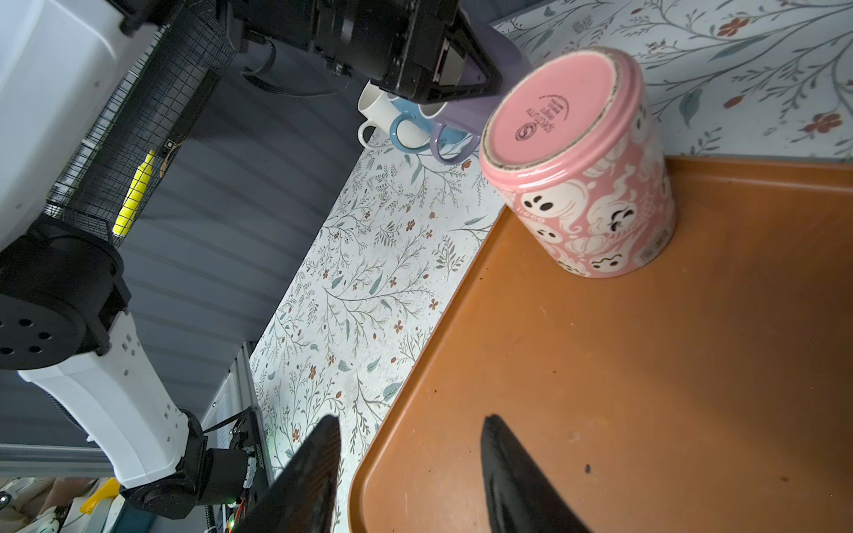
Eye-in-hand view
**Question:** Moving at the same steady speed straight from the camera, which could the gripper reach first, the pink mug at column 570, row 154 or the purple mug at column 466, row 113?
**Answer:** the pink mug

**Question:** If this scene were split into depth-ordered layers for compositing, would the layer for the pink mug at column 570, row 154 sit below the layer for the purple mug at column 466, row 113?
**Answer:** no

**Question:** When listing objects in order starting from the image's right edge, does the purple mug at column 466, row 113 come after or before the gripper?
**Answer:** before

